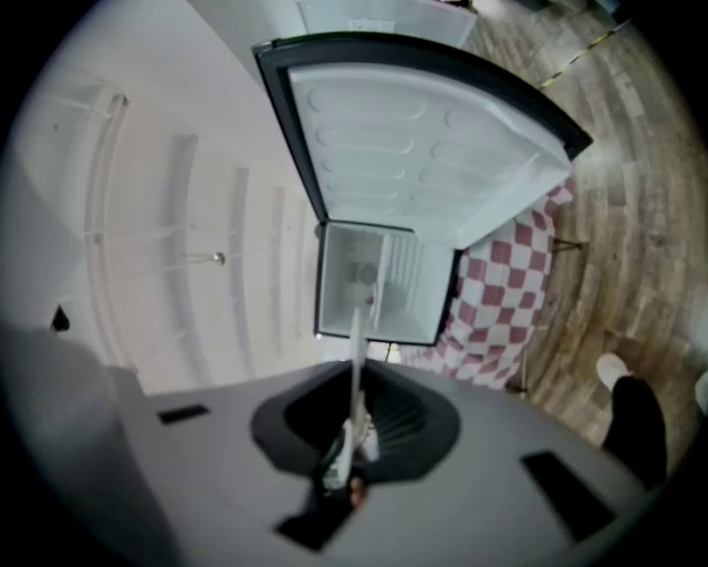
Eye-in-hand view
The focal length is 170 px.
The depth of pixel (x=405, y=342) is 55.8 cm.
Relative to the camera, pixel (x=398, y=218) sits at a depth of 40.2 cm.
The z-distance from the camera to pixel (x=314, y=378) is 7.5 cm.
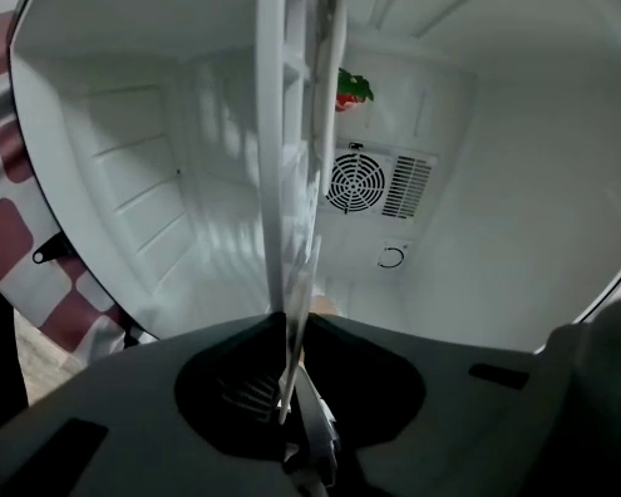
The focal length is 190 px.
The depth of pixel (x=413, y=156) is 20.0 cm.
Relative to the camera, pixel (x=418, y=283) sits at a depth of 27.3 cm.
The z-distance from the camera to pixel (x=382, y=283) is 33.0 cm.
